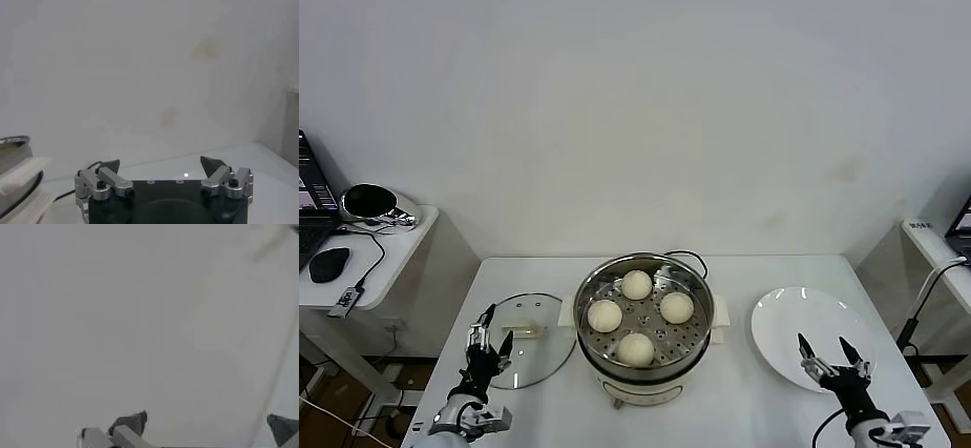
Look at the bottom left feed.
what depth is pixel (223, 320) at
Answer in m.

0.556

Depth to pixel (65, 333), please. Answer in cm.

58.1

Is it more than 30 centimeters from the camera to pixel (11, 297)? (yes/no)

Yes

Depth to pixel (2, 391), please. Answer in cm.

60.0

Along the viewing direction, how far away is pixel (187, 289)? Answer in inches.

21.9

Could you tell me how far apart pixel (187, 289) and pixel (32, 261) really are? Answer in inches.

10.7

